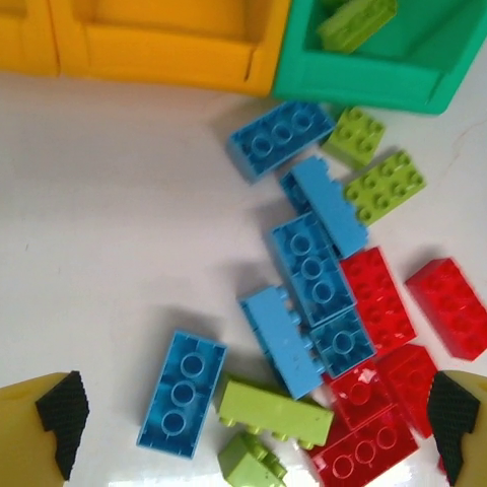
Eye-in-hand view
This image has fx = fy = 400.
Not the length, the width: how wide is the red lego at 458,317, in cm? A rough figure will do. around 3cm
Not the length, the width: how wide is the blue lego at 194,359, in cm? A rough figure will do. around 3cm
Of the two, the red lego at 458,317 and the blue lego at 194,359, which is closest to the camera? the blue lego
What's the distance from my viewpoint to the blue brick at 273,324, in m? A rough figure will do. around 0.23m
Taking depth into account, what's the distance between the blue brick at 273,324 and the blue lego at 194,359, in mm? around 49mm
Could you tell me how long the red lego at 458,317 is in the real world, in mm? around 66mm
